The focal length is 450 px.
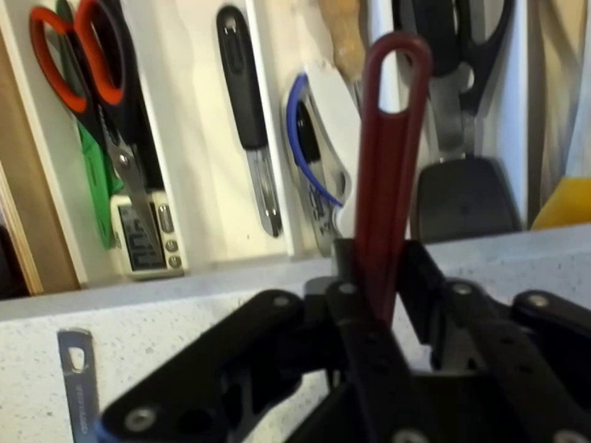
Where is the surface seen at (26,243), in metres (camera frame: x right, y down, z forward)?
(-0.207, 0.017, 0.347)

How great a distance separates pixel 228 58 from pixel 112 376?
0.819 feet

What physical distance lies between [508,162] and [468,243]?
0.118 meters

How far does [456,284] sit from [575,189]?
0.268 metres

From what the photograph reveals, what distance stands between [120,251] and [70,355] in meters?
0.146

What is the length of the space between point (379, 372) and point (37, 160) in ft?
1.210

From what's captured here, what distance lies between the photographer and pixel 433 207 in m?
0.377

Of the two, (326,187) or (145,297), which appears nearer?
(145,297)

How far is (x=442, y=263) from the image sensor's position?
0.856 ft

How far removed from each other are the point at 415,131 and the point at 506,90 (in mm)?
253

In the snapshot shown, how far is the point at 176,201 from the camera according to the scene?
1.244 ft

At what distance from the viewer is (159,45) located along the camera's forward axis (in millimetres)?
371

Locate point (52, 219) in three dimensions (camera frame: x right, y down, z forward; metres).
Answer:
(-0.205, -0.001, 0.380)

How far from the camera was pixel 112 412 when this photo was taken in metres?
0.083

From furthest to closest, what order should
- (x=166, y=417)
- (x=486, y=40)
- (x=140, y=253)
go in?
(x=140, y=253) > (x=486, y=40) > (x=166, y=417)

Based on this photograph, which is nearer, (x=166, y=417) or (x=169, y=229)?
(x=166, y=417)

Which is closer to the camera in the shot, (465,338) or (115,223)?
(465,338)

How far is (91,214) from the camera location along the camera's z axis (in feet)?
1.345

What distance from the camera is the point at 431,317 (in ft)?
0.444

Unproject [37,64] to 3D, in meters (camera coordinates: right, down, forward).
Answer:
(-0.207, -0.126, 0.361)

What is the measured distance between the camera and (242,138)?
38.1cm

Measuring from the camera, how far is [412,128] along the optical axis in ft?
0.459

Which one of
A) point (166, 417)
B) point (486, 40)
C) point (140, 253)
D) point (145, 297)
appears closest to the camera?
point (166, 417)
